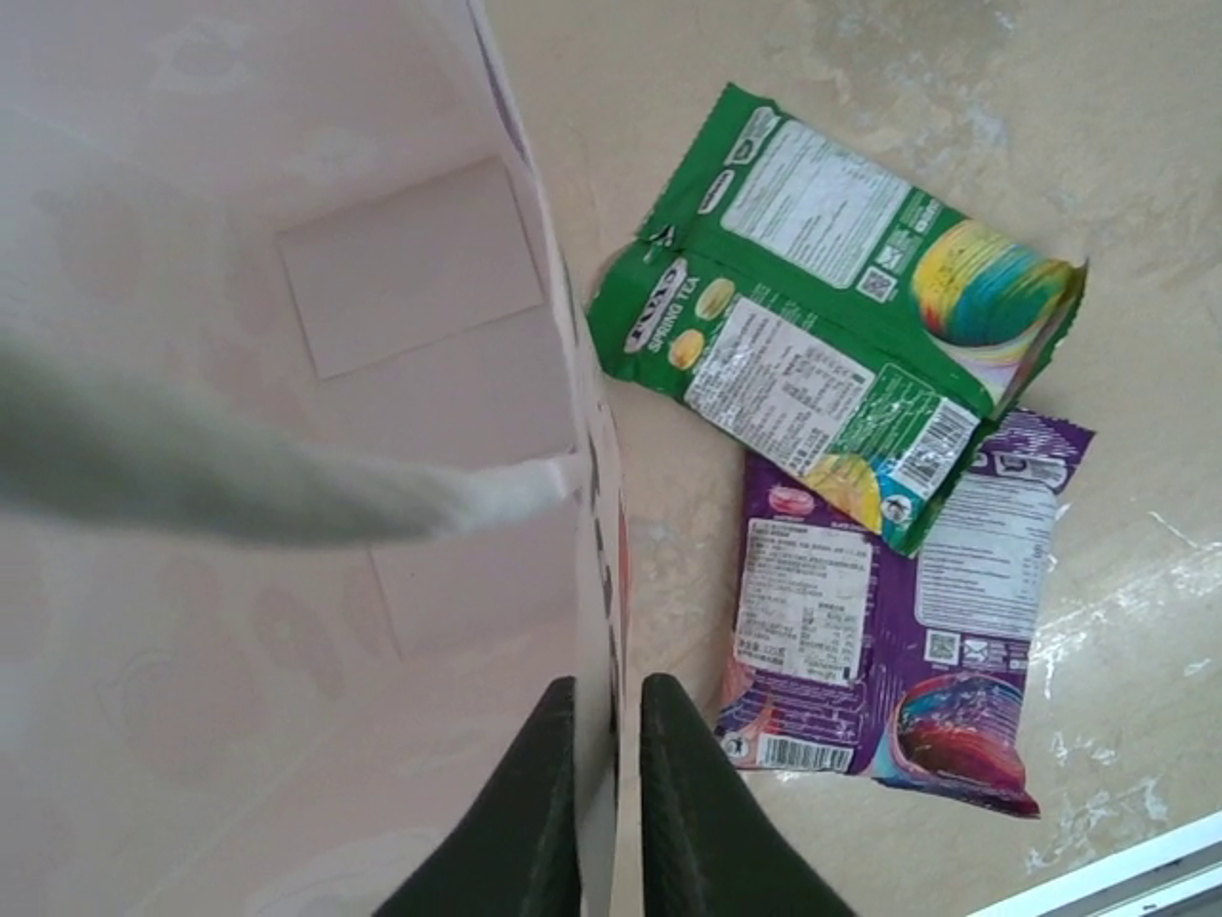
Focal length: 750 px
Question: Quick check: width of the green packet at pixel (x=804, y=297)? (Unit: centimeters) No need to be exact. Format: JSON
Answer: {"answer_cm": 16}

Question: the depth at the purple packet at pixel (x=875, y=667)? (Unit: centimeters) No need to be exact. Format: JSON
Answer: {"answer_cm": 29}

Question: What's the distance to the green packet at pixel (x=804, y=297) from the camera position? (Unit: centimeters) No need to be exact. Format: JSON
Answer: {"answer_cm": 29}

